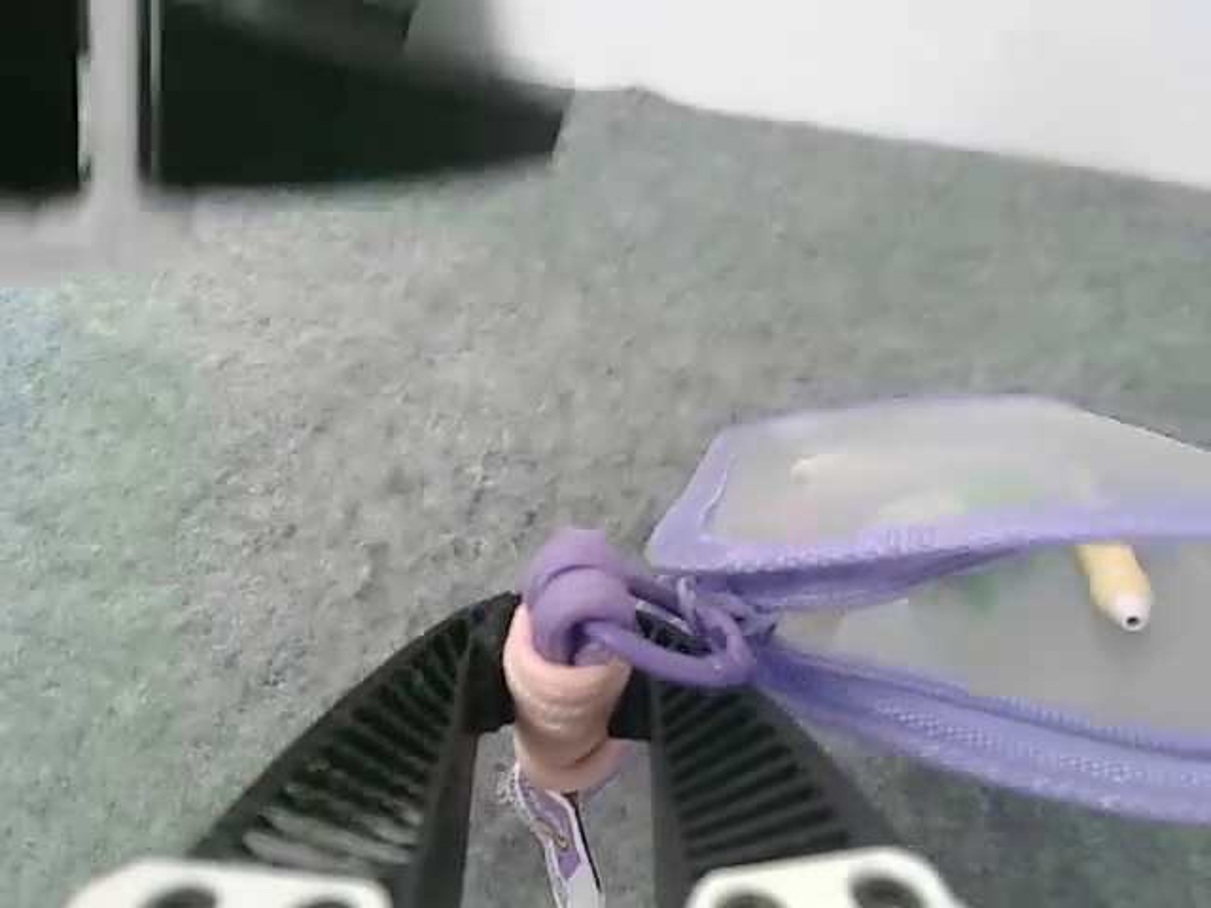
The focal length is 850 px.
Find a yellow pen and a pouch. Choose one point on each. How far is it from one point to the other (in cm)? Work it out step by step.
Yellow pen: pixel (1121, 591), depth ≈ 25.3 cm
Pouch: pixel (960, 619), depth ≈ 25.3 cm
Offset across the image ≈ 4.8 cm
Depth offset = 25.3 − 25.3 = 0.0 cm
Distance = √(offset across the image² + depth offset²) = √(4.8² + 0.0²) = 4.8 cm
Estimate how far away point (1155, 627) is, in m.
0.251
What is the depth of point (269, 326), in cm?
41.8
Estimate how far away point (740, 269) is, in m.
0.408
